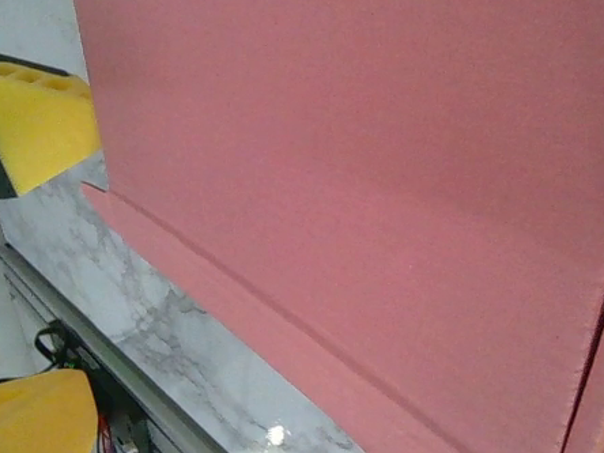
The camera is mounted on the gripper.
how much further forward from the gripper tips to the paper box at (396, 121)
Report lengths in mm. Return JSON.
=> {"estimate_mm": 26}
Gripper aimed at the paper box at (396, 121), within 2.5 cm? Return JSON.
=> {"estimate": false}
